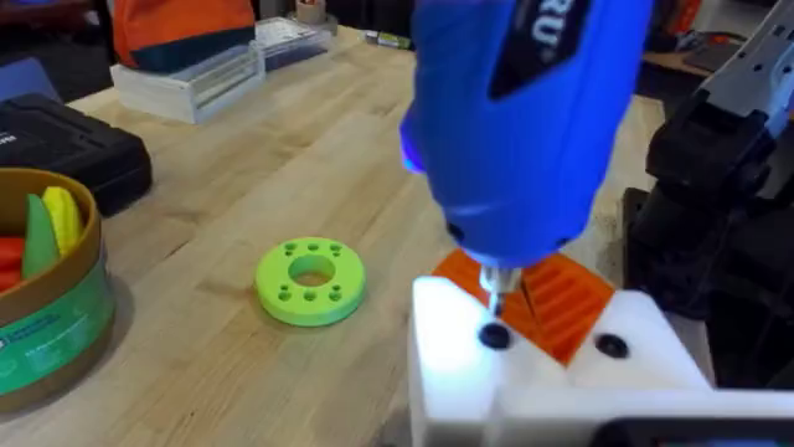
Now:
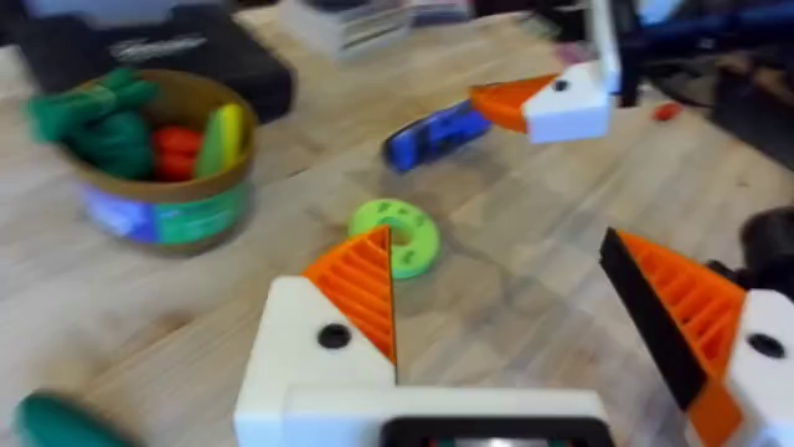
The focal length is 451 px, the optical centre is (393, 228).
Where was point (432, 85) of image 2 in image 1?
[305, 117]
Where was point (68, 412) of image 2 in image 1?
out of view
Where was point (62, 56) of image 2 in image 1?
out of view
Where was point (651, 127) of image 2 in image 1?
hidden
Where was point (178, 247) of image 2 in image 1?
[31, 389]
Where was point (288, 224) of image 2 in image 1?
[181, 308]
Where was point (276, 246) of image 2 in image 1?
[172, 340]
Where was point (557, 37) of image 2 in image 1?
[409, 47]
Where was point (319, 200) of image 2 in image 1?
[213, 269]
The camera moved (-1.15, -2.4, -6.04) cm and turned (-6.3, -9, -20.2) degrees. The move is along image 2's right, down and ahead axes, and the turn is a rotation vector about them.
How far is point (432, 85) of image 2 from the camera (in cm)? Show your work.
Same point in image 1: (305, 117)
Lens distortion: small
Without the rotation = (305, 117) rotated by (6.3, 9, 20.2) degrees = (427, 53)
Shift in y = 53 - 85 = -32 px
Pixels from centre = 53 - 228 = -175 px
Depth = (focal length · move down - pixels from centre · move ahead) / shift = (451 · (-2.4) - (-175) · (-6.04)) / (-32) = (-1082.4 - 1057) / (-32) = -2139.4 / (-32) = 66.9 cm
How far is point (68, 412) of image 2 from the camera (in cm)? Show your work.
Same point in image 1: out of view, so can't triangulate
Depth ≈ 27.2 cm
